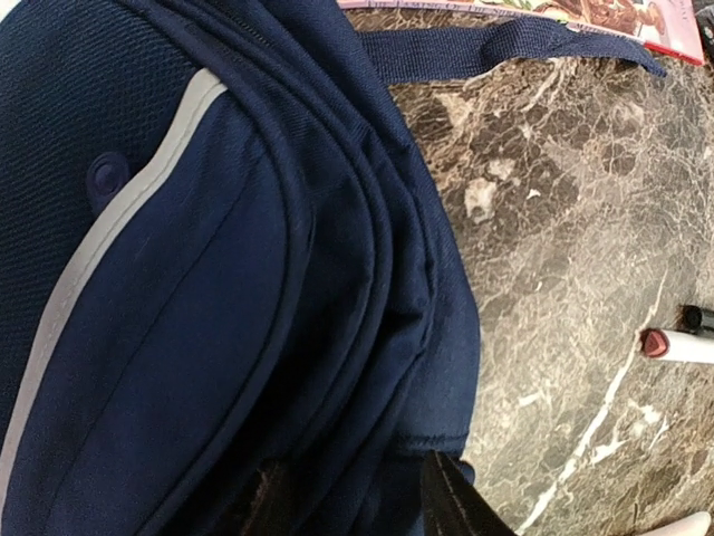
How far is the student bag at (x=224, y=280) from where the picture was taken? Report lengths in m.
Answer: Approximately 0.089 m.
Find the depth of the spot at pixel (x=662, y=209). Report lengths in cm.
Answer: Around 13.0 cm.
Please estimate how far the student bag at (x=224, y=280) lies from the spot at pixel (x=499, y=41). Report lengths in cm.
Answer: About 13.7 cm apart.
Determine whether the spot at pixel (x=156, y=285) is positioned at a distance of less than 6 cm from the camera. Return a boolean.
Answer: false
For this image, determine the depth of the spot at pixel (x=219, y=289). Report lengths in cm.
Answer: That's 8.9 cm.
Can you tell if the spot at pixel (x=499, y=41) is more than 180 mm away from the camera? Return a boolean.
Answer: false
